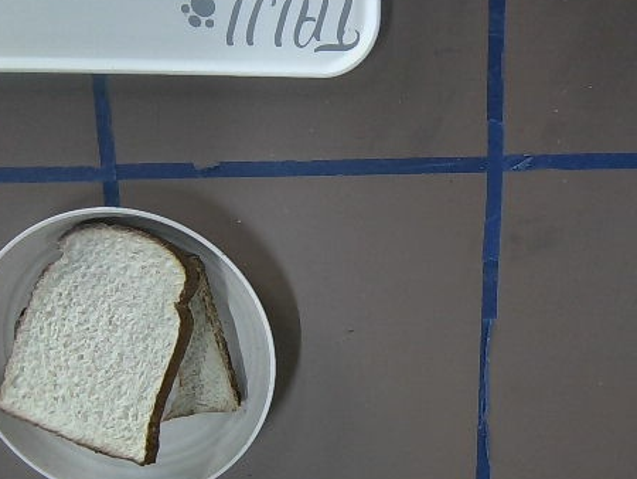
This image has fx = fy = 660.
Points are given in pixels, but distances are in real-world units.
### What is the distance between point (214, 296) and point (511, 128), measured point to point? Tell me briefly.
It's about 218 millimeters.

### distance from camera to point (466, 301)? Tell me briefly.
That's 428 millimeters.

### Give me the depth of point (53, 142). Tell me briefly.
Maybe 434 millimeters.

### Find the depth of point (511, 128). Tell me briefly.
406 millimeters.

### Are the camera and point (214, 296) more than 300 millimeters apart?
Yes

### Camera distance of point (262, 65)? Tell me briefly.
410 millimeters or so.

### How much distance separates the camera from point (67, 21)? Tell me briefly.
It's 417 millimeters away.

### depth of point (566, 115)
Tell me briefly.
Roughly 401 millimeters from the viewpoint.

